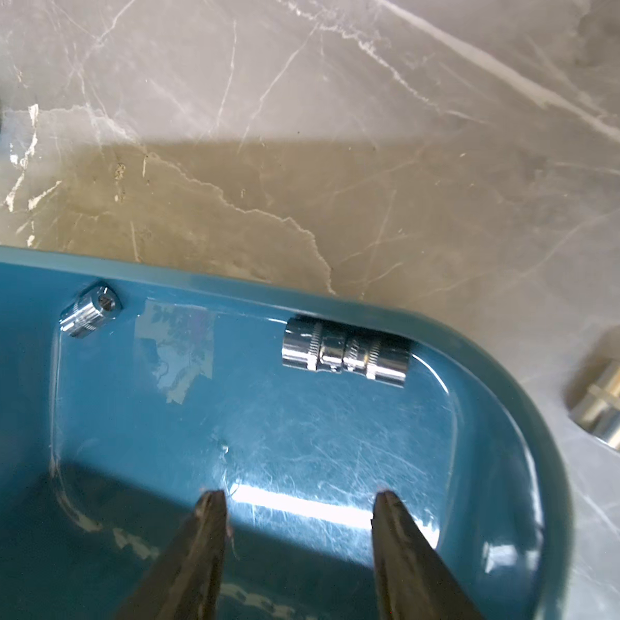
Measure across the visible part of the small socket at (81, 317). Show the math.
True span ≈ 3.2 cm
Endpoints: (64, 331), (114, 292)
Span in pixels = √((114 − 64)² + (331 − 292)²) = 63 px
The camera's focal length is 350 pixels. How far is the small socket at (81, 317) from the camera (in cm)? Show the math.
Depth = focal length × true span / span in pixels = 350 × 3.2 / 63 = 17.8 cm
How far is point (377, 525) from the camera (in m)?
0.08
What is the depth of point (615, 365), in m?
0.12
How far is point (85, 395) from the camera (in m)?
0.20
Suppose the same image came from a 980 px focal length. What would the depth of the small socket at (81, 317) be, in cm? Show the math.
Depth = focal length × true span / span in pixels = 980 × 3.2 / 63 = 49.8 cm
